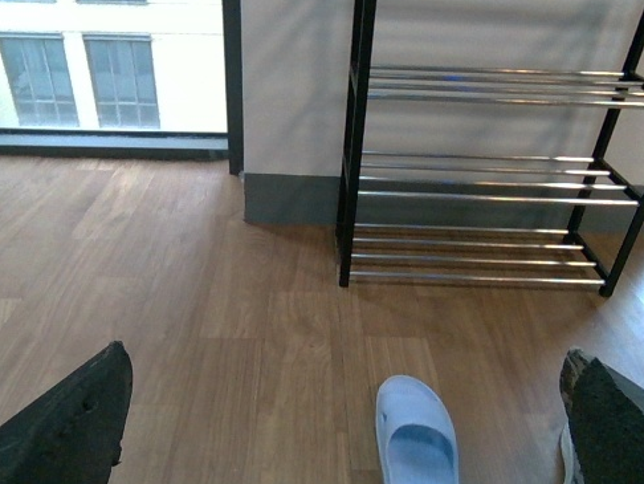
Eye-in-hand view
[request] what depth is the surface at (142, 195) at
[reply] approx. 126.4 cm
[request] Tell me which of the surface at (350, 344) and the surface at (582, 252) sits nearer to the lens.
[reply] the surface at (350, 344)
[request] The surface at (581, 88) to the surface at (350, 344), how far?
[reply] approx. 67.3 cm
